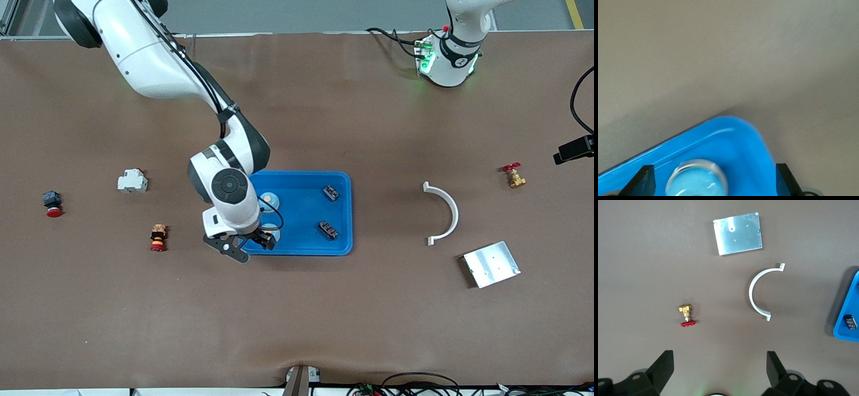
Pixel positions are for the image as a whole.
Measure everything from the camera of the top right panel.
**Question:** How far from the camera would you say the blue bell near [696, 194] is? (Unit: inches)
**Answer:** approx. 7.7 in

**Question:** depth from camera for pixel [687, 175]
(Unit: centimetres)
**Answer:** approx. 20.3 cm

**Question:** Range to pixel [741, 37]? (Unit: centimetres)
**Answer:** approx. 22.3 cm

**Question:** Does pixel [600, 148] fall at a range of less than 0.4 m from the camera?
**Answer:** yep

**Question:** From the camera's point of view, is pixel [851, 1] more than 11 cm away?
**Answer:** yep

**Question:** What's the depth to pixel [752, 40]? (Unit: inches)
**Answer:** approx. 8.8 in

